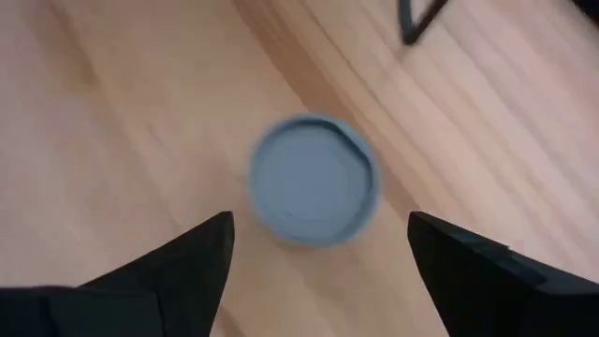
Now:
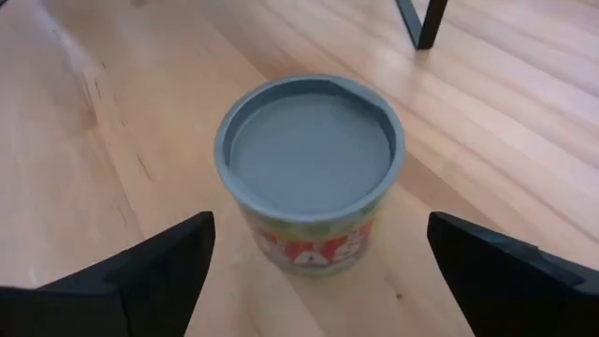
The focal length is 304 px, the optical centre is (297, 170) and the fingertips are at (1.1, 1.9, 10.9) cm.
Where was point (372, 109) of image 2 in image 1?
[357, 151]
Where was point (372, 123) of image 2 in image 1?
[356, 160]
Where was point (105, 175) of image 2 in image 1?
[118, 140]
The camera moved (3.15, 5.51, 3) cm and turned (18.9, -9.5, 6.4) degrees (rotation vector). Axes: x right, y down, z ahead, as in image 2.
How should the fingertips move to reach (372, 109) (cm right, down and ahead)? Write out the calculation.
In image 1: (357, 151)
Lens distortion: small
Corrected for the turn = (357, 151) rotated by (-18.9, 9.5, -6.4) degrees = (418, 245)
Parallax in y = 245 - 109 = 136 px
Pixels from centre = 245 - 170 = 75 px
Depth = (focal length * move down - pixels from centre * move ahead) / parallax = (304 * 5.51 - 75 * 3) / 136 = (1675.04 - 225) / 136 = 1450.04 / 136 = 10.7 cm
Right of the camera = (x - centre x) * depth / focal length = (372 - 297) * 10.7 / 304 = 2.6 cm
Down from the camera = (y - centre y) * depth / focal length = (109 - 170) * 10.7 / 304 = -2.1 cm
Offset = (right, down, depth) - fingertips = (2.6, -2.1, 10.7) - (1.1, 1.9, 10.9) = (1.5, -4.0, -0.2) cm
Between the fingers? no
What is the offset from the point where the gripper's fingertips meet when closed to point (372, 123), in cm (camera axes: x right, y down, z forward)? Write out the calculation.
In image 1: (356, 160)
Lens distortion: small
Corrected for the turn = (356, 160) rotated by (-18.9, 9.5, -6.4) degrees = (419, 255)
Parallax in y = 255 - 123 = 132 px
Pixels from centre = 255 - 170 = 85 px
Depth = (focal length * move down - pixels from centre * move ahead) / parallax = (304 * 5.51 - 85 * 3) / 132 = (1675.04 - 255) / 132 = 1420.04 / 132 = 10.8 cm
Right of the camera = (x - centre x) * depth / focal length = (372 - 297) * 10.8 / 304 = 2.7 cm
Down from the camera = (y - centre y) * depth / focal length = (123 - 170) * 10.8 / 304 = -1.7 cm
Offset = (right, down, depth) - fingertips = (2.7, -1.7, 10.8) - (1.1, 1.9, 10.9) = (1.6, -3.6, -0.1) cm
Between the fingers? no
